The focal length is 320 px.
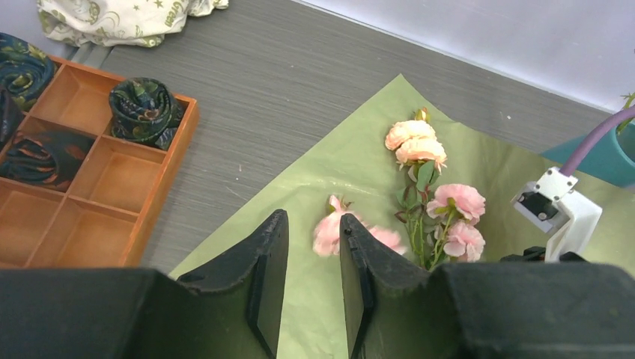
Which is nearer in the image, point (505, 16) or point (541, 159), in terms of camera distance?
point (541, 159)

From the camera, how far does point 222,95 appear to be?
509mm

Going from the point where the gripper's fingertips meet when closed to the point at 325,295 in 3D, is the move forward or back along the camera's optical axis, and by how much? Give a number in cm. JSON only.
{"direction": "forward", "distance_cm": 27.8}

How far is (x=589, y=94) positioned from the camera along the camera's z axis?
2.326 ft

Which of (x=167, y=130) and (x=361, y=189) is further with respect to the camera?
(x=361, y=189)

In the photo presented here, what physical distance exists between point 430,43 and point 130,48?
1.849 feet

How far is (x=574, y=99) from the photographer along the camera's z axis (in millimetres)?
710

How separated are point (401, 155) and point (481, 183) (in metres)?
0.14

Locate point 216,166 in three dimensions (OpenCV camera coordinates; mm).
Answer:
(-144, -22, 465)

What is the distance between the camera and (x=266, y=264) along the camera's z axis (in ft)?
0.29

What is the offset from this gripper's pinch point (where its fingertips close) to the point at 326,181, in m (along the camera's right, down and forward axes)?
(0.016, -0.018, 0.347)

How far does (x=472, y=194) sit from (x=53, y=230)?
509 mm

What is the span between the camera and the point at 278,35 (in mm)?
580

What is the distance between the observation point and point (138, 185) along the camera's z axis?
1.396ft

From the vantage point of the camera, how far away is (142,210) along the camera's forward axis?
1.227 ft

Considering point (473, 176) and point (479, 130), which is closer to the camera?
point (473, 176)

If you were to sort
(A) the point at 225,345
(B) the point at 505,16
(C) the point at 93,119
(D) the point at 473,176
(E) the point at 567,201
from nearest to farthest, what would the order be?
(A) the point at 225,345, (E) the point at 567,201, (C) the point at 93,119, (D) the point at 473,176, (B) the point at 505,16

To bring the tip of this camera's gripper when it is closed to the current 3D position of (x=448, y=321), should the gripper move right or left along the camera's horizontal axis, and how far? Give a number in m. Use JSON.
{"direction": "right", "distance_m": 0.017}

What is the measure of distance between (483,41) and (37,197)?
78.4cm

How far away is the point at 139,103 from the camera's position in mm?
400

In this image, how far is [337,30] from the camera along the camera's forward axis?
61.7 cm

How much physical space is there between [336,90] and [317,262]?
0.974 feet

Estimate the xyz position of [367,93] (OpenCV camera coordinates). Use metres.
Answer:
(0.089, -0.158, 0.578)

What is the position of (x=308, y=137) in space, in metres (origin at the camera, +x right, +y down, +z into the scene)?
(-0.014, -0.070, 0.517)

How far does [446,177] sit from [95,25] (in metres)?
0.58

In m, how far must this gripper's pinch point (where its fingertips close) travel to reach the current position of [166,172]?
0.32

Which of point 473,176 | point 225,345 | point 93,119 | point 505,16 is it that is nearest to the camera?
point 225,345
